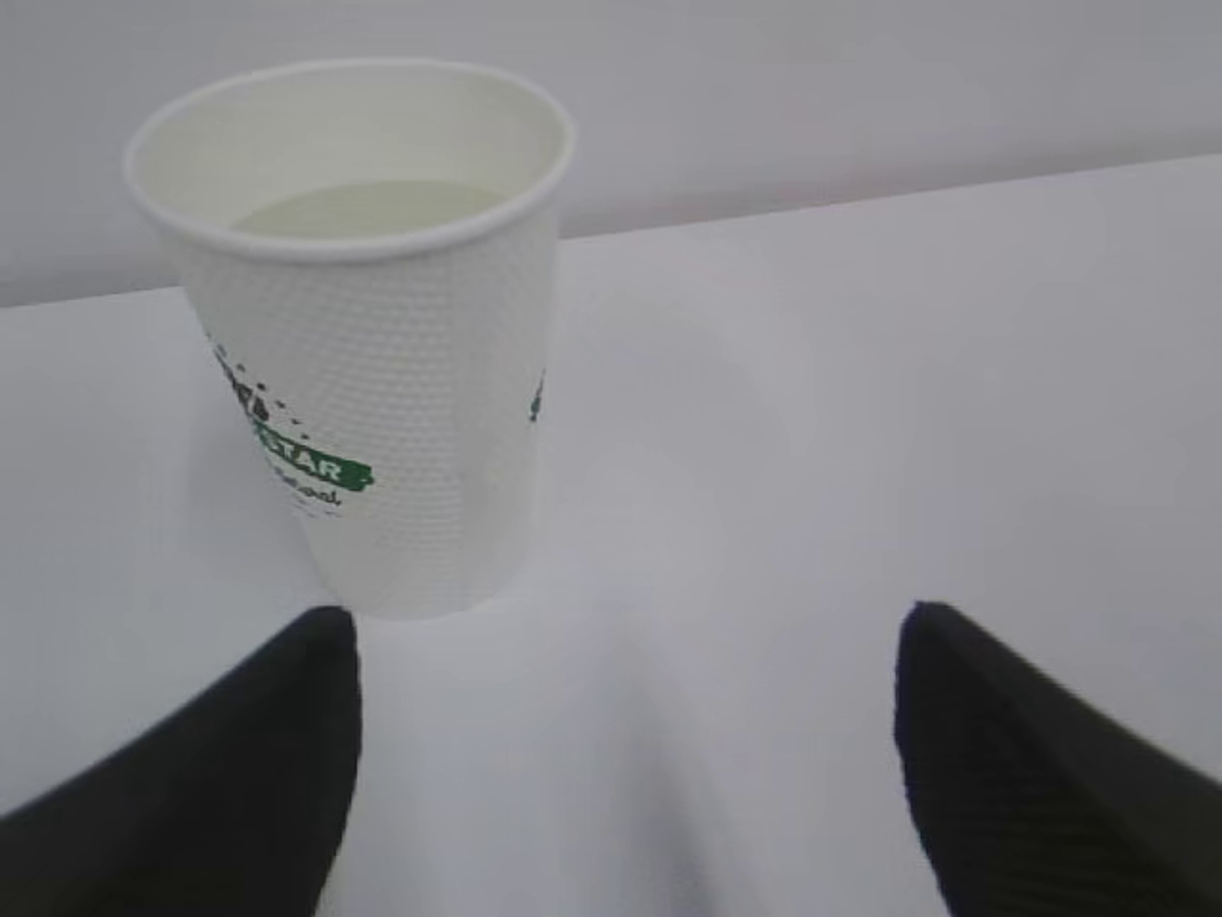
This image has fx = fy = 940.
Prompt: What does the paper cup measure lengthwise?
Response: Approx. 11.6 centimeters.

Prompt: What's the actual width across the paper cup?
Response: Approx. 7.4 centimeters.

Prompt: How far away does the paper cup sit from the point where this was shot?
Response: Approx. 16.9 centimeters.

